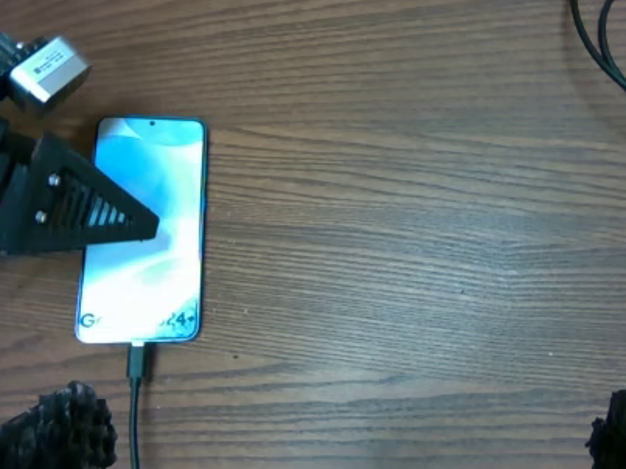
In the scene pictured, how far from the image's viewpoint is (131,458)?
32.9cm

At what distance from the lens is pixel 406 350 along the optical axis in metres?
0.315

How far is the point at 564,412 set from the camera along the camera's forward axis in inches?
11.26

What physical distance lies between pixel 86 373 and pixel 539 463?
11.73 inches

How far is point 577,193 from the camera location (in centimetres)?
31.3

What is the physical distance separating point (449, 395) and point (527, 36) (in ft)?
0.834

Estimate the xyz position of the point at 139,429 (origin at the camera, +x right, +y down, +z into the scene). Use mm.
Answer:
(-112, 127, 341)

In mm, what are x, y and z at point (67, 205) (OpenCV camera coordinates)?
(-130, -15, 282)

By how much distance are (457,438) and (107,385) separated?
0.759ft

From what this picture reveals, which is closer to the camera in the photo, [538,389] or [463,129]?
[538,389]

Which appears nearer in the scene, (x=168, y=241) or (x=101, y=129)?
(x=168, y=241)

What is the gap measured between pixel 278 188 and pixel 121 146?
121 mm

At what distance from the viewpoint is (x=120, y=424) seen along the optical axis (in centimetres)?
34.5

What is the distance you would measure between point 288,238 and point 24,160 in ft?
0.520

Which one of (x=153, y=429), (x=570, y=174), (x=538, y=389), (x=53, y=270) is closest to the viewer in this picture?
(x=538, y=389)

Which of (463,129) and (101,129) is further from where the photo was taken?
(101,129)

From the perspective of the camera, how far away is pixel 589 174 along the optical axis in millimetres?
314

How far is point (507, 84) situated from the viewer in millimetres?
340

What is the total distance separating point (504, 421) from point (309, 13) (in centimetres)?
32.1

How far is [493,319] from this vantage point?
12.09 inches

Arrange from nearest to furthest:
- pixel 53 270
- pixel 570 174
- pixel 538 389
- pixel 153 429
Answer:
pixel 538 389 < pixel 570 174 < pixel 153 429 < pixel 53 270

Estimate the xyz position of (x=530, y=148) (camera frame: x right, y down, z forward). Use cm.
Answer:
(14.7, -5.8, 32.6)

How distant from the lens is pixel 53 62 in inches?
12.21
